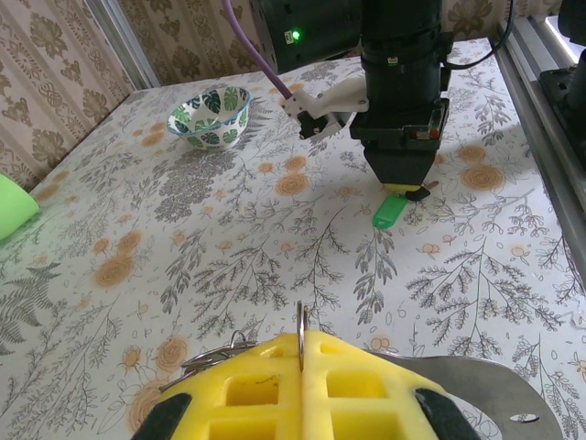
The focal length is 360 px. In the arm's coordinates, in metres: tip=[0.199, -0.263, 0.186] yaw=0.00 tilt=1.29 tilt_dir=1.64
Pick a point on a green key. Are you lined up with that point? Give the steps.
Green key: at (394, 205)
Going straight down, the gripper lands: below the image
Gap right in the image ≈ 0.056 m
Gap up in the image ≈ 0.224 m
Image right, in the arm's axes = (cos(yaw), sin(yaw)) = (cos(0.00), sin(0.00)) = (1.000, 0.000)
Image up, in the arm's axes = (-sin(yaw), cos(yaw)) = (0.000, 1.000)
Move = gap right × image right + gap up × image up = 0.056 × (1.000, 0.000) + 0.224 × (0.000, 1.000) = (0.056, 0.224) m
Target = tip + move = (0.199, -0.263) + (0.056, 0.224) = (0.255, -0.039) m
Distance to move = √(0.056² + 0.224²) = 0.231 m
Lined up (within 0.02 m)? 0.231 ≥ 0.02, so no
